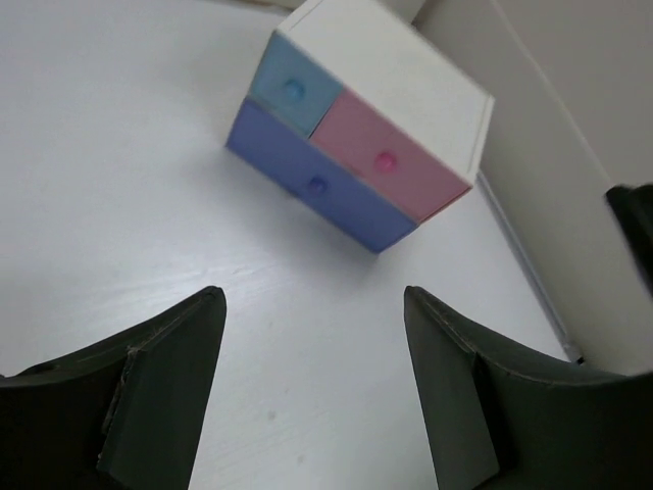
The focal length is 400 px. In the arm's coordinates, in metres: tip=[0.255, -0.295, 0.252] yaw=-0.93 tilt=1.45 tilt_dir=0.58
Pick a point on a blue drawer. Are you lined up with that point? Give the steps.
Blue drawer: pixel (259, 138)
Spot straight below the gripper: (185, 403)
Gap right in the picture ~ 0.017 m
Gap up in the picture ~ 0.259 m
Picture right, in the arm's axes = (cos(yaw), sin(yaw)) = (cos(-0.93), sin(-0.93)) = (0.598, -0.802)
Picture up, in the arm's axes = (-sin(yaw), cos(yaw)) = (0.802, 0.598)
Move = gap right * picture right + gap up * picture up = 0.017 * (0.598, -0.802) + 0.259 * (0.802, 0.598) = (0.218, 0.141) m
New position = tip + move = (0.255, -0.295) + (0.218, 0.141) = (0.473, -0.154) m
Distance to move = sqrt(0.218**2 + 0.141**2) = 0.260 m
Lined up (within 0.02 m)? 0.260 >= 0.02, so no
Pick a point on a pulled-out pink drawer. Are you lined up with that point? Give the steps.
Pulled-out pink drawer: pixel (352, 133)
Spot straight below the gripper: (185, 403)
Gap right in the picture ~ 0.088 m
Gap up in the picture ~ 0.233 m
Picture right, in the arm's axes = (cos(yaw), sin(yaw)) = (cos(-0.93), sin(-0.93)) = (0.598, -0.802)
Picture up, in the arm's axes = (-sin(yaw), cos(yaw)) = (0.802, 0.598)
Move = gap right * picture right + gap up * picture up = 0.088 * (0.598, -0.802) + 0.233 * (0.802, 0.598) = (0.239, 0.069) m
New position = tip + move = (0.255, -0.295) + (0.239, 0.069) = (0.494, -0.226) m
Distance to move = sqrt(0.239**2 + 0.069**2) = 0.249 m
Lined up (within 0.02 m)? 0.249 >= 0.02, so no
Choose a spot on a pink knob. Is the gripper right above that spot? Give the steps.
Pink knob: pixel (386, 160)
Spot straight below the gripper: (185, 403)
Gap right in the picture ~ 0.131 m
Gap up in the picture ~ 0.222 m
Picture right, in the arm's axes = (cos(yaw), sin(yaw)) = (cos(-0.93), sin(-0.93)) = (0.598, -0.802)
Picture up, in the arm's axes = (-sin(yaw), cos(yaw)) = (0.802, 0.598)
Move = gap right * picture right + gap up * picture up = 0.131 * (0.598, -0.802) + 0.222 * (0.802, 0.598) = (0.256, 0.028) m
New position = tip + move = (0.255, -0.295) + (0.256, 0.028) = (0.511, -0.267) m
Distance to move = sqrt(0.256**2 + 0.028**2) = 0.258 m
Lined up (within 0.02 m)? 0.258 >= 0.02, so no
